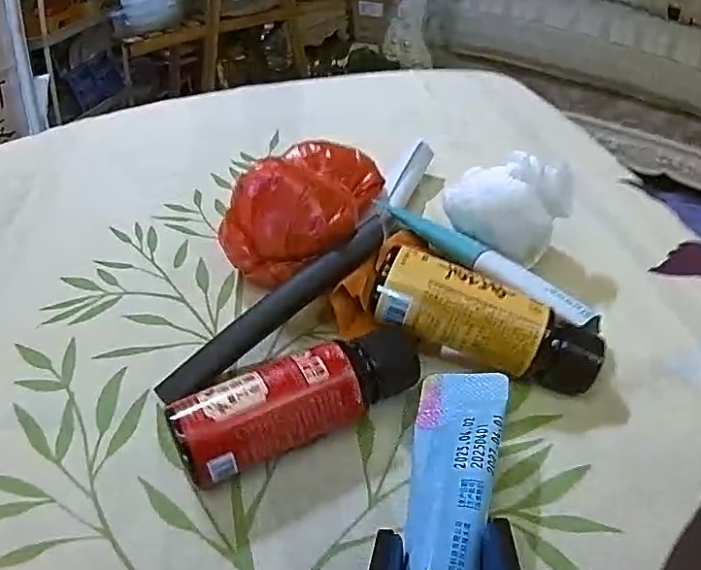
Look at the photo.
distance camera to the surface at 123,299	22 cm
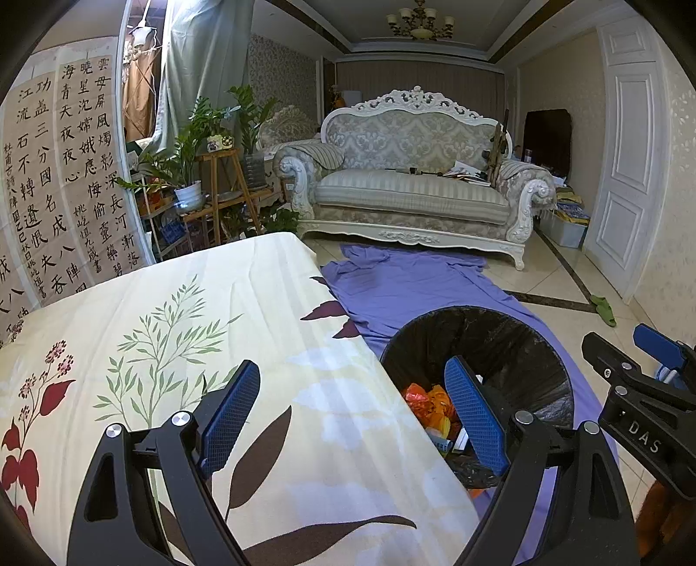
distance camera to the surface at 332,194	162 cm
